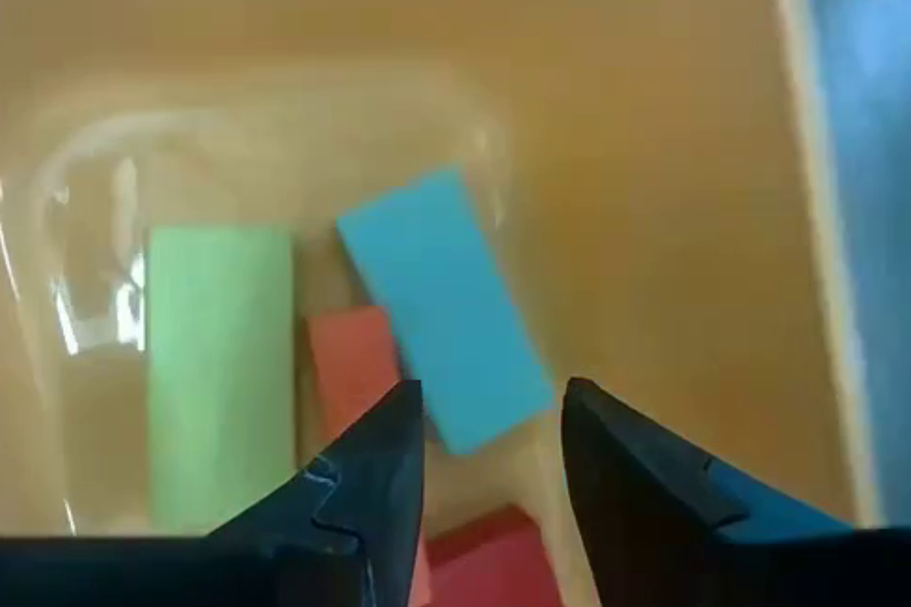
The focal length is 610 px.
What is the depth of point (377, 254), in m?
0.123
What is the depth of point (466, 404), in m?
0.124
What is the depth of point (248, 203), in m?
0.134
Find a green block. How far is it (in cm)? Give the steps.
Location: (220, 367)
Opposite edges: (145, 380), (293, 379)
Size in the image = sqrt((293 - 145)^2 + (380 - 379)^2) = 148 px
Physical size ≈ 2.7 cm
Distance from the camera = focal length * physical size / size in the image = 610 * 2.7 / 148 = 11.1 cm
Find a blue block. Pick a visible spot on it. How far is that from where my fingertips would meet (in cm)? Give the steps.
Where the fingertips would meet: pixel (510, 418), depth ≈ 10.9 cm
Blue block: pixel (449, 332), depth ≈ 12.4 cm
Forward = object depth - fingertip depth = 12.4 - 10.9 = 1.5 cm
Right of the fingertips ≈ -1.1 cm
Down from the fingertips ≈ -1.5 cm
Straight-line distance = sqrt(forward^2 + right^2 + down^2) = sqrt(1.5^2 + (-1.1)^2 + (-1.5)^2) = 2.4 cm
